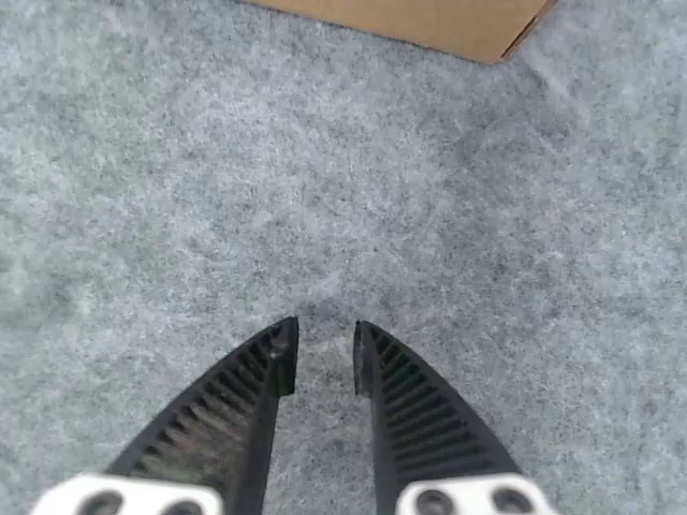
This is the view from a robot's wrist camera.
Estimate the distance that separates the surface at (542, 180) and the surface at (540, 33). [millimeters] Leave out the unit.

52

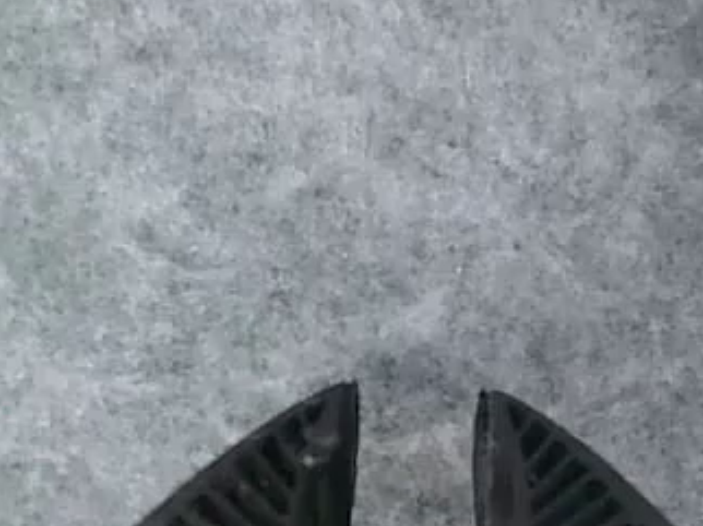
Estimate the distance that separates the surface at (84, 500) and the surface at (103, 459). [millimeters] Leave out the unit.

6

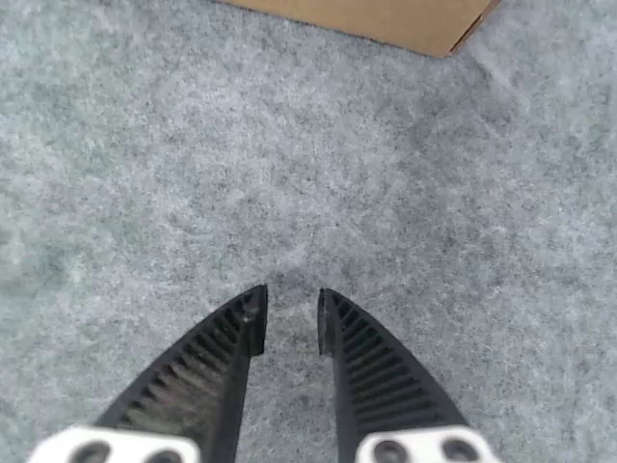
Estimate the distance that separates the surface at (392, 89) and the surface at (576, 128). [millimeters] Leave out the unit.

73

